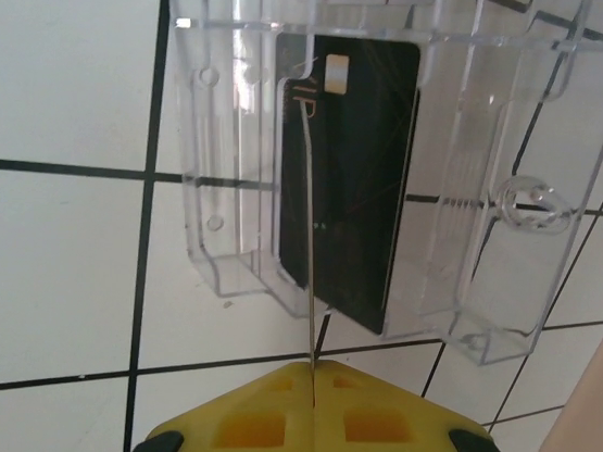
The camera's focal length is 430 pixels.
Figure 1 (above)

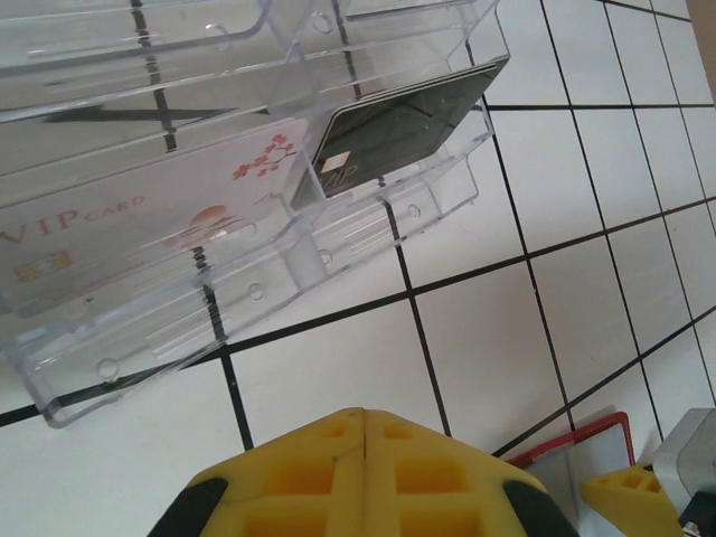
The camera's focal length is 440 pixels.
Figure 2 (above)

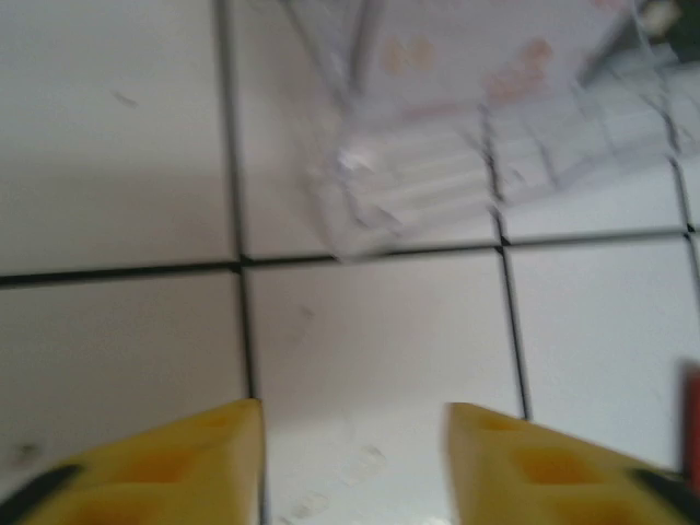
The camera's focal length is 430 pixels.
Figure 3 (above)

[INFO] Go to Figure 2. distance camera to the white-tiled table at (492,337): 25.6 cm.
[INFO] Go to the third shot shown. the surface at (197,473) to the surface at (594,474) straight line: 5.9 cm.
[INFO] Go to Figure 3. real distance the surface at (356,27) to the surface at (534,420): 16.4 cm.
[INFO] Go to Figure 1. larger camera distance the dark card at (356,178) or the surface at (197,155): The surface at (197,155).
